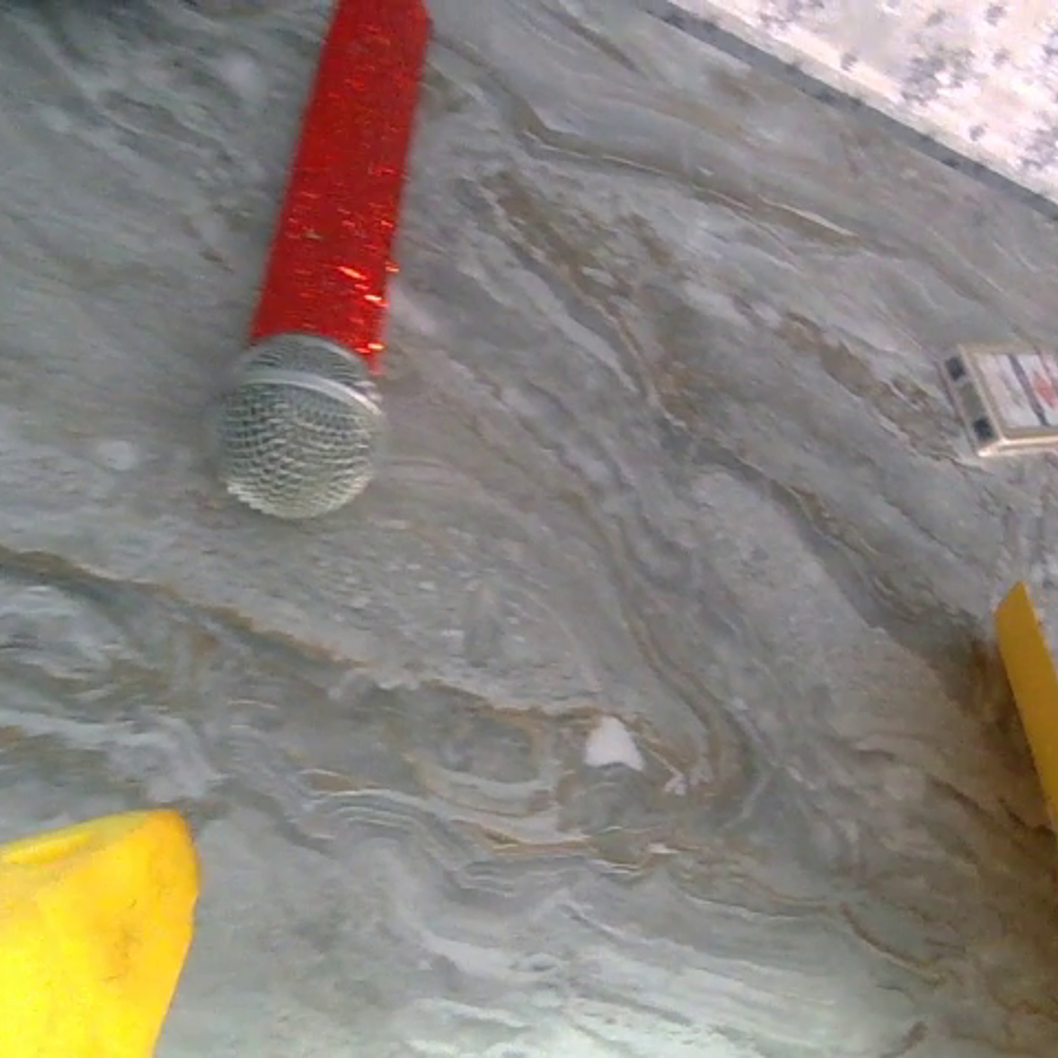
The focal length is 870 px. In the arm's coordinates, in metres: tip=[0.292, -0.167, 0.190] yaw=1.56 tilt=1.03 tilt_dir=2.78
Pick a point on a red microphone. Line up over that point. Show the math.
Red microphone: at (338, 221)
Going straight down, the gripper lands at: (299, 936)
Offset right in the picture: about -0.032 m (measured in the arm's xy plane; from this camera angle, the point appears right of the landing spot)
Offset up in the picture: about 0.205 m
Picture right, in the arm's axes = (cos(yaw), sin(yaw)) = (cos(1.56), sin(1.56)) = (0.011, 1.000)
Picture up, in the arm's axes = (-sin(yaw), cos(yaw)) = (-1.000, 0.011)
Move = offset right * picture right + offset up * picture up = -0.032 * (0.011, 1.000) + 0.205 * (-1.000, 0.011) = (-0.205, -0.030) m
Goal = tip + move = (0.292, -0.167) + (-0.205, -0.030) = (0.087, -0.197) m
Distance to move = sqrt((-0.205)^2 + (-0.030)^2) = 0.207 m
Already lined up (within 0.02 m)? 0.207 >= 0.02, so no
